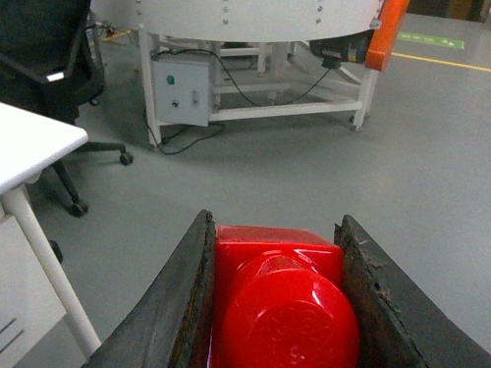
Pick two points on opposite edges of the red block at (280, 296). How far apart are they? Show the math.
Real span ≈ 2.8 cm
Opposite edges: (214, 296), (346, 296)
Span in pixels = 346 − 214 = 132 px
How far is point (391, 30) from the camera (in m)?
1.825
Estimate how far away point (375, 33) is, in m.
1.851
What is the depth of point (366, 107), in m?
2.235
